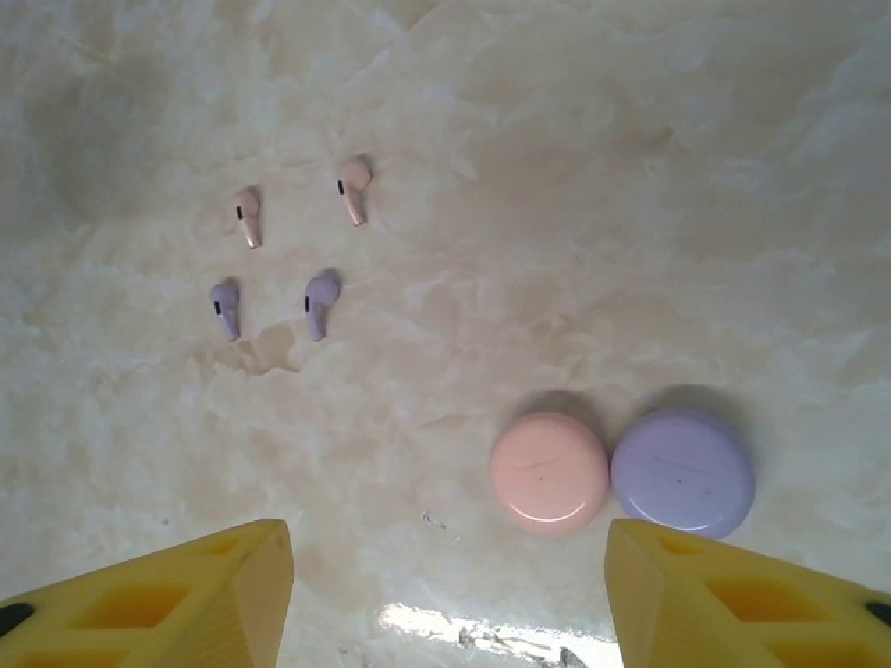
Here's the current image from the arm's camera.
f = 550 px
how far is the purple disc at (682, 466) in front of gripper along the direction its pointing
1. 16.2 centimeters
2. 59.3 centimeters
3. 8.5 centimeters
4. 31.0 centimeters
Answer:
3
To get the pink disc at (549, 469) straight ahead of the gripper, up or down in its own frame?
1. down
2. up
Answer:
1
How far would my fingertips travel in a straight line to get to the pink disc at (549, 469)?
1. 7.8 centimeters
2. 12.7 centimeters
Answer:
2
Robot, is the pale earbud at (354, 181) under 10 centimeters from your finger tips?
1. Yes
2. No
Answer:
2
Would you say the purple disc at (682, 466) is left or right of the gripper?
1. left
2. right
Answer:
2
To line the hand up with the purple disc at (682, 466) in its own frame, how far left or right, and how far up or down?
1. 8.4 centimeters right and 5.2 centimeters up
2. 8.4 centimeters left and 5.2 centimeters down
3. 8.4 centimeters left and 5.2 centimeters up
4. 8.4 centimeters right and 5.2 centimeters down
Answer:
4
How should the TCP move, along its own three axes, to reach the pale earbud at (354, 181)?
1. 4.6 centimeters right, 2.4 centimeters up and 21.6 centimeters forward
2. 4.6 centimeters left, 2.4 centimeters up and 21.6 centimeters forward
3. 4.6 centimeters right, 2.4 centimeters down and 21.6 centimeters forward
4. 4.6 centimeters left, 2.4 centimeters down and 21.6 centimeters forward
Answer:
2
